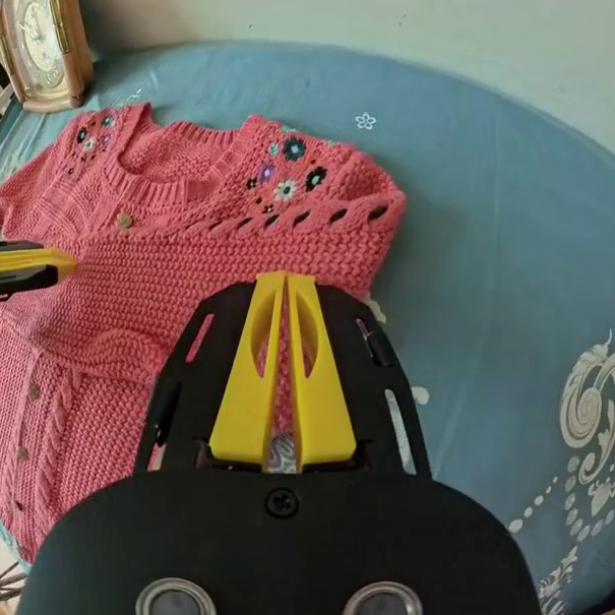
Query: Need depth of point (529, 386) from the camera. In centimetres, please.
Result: 19.5
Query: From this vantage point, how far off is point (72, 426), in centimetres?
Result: 22.2
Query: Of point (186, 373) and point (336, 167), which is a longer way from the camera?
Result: point (336, 167)
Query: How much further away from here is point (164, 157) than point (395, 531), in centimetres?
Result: 21.9
